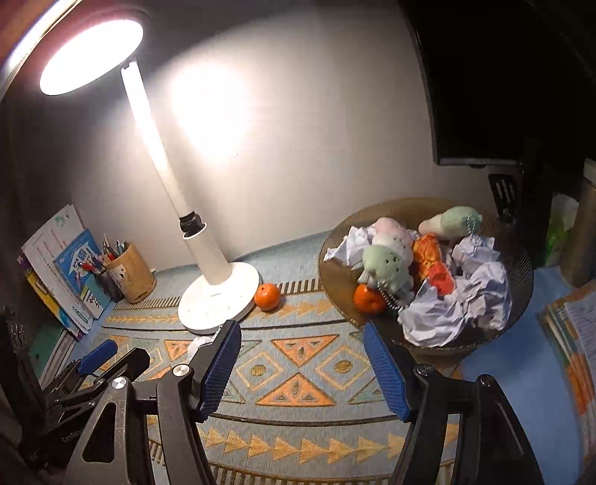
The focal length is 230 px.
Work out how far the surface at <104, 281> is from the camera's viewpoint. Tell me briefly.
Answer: 44.5 centimeters.
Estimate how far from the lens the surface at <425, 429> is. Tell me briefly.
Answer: I'd estimate 4.5 centimeters.
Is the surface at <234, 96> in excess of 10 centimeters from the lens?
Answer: Yes.
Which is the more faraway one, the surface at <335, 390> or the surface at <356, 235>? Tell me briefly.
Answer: That's the surface at <356, 235>.
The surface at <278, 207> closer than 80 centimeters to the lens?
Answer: Yes.
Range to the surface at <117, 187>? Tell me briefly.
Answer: 36.3 centimeters, roughly.
